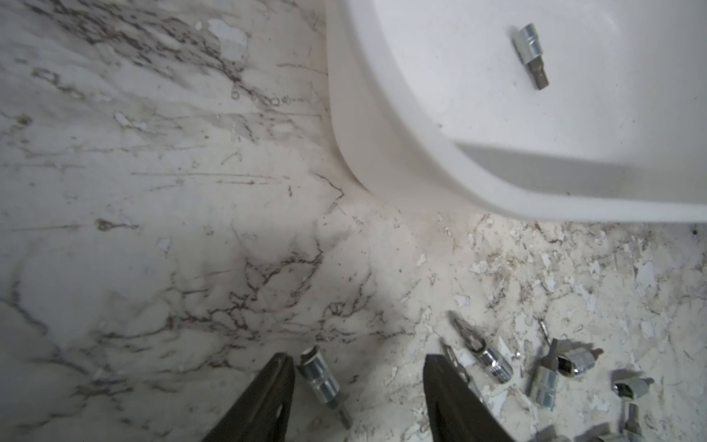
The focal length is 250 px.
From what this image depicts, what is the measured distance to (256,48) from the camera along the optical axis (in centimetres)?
10.2

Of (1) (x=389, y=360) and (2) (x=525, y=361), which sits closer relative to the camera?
(1) (x=389, y=360)

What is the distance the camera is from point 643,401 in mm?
168

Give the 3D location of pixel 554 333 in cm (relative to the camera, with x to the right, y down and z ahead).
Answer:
(11.6, 6.0, 14.5)

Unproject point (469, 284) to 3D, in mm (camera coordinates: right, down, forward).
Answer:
(58, 29, 128)

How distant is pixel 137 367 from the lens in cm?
8.2

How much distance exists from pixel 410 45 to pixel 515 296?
13.6cm

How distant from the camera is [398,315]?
114mm

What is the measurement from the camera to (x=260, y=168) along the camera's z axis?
0.099m

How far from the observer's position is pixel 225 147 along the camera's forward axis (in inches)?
3.76

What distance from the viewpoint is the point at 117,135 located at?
0.279 feet

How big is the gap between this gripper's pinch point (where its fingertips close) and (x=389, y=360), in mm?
22

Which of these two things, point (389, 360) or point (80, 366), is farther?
point (389, 360)

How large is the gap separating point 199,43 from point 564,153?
20.1 cm

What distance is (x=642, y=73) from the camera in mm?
173

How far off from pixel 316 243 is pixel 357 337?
0.042 m

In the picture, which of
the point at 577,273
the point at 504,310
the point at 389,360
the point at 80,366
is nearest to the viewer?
the point at 80,366

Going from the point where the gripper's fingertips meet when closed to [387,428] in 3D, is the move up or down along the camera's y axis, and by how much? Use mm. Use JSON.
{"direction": "down", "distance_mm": 33}

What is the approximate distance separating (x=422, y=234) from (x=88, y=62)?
5.53 inches

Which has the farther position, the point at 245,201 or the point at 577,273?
the point at 577,273

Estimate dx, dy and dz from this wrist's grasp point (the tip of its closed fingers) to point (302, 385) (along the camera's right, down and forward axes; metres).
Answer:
(-0.022, 0.009, 0.004)

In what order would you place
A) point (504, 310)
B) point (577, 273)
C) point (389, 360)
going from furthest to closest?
1. point (577, 273)
2. point (504, 310)
3. point (389, 360)

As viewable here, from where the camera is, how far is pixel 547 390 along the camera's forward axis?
0.425 feet

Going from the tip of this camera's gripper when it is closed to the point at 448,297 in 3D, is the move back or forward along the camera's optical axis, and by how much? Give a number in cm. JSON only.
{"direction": "forward", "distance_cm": 2.8}

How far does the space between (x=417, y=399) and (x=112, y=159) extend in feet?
0.492

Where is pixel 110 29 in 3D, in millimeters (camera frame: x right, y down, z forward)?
(-86, -64, 86)

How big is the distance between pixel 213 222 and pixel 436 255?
99 mm
